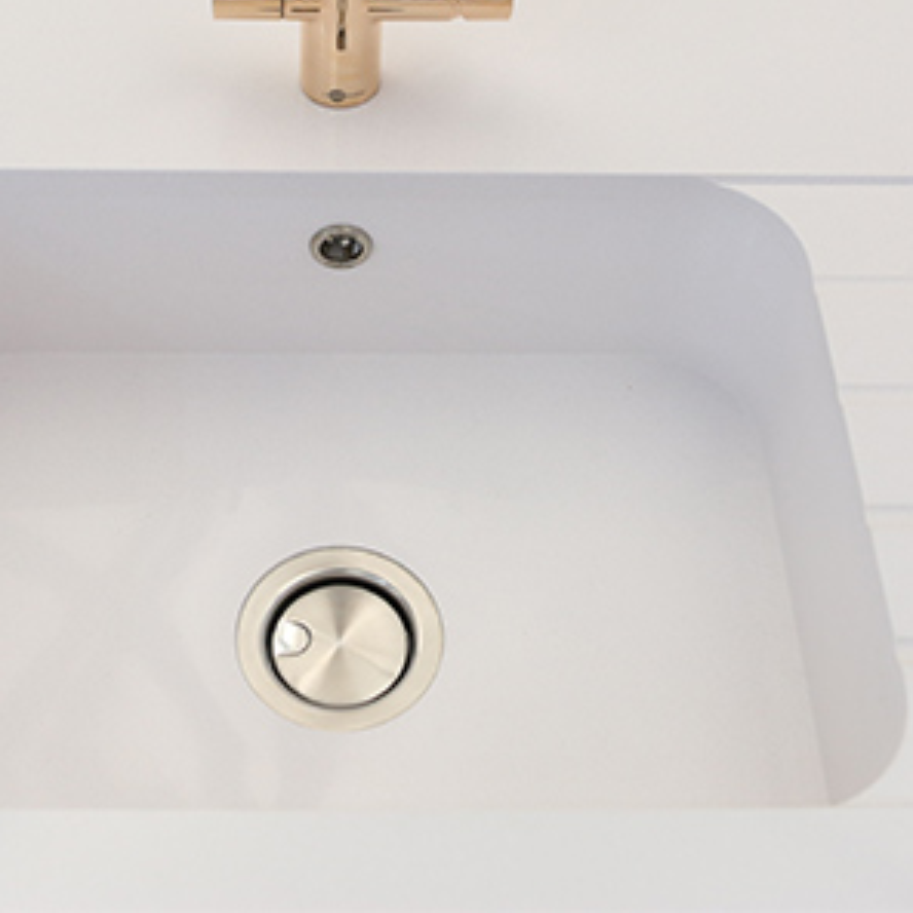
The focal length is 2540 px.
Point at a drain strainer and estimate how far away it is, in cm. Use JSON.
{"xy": [340, 640], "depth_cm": 132.6}
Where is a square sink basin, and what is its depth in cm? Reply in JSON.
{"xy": [334, 507], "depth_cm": 137.3}
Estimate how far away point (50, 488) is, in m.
1.372
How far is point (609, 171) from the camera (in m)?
1.317
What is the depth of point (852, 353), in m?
1.246
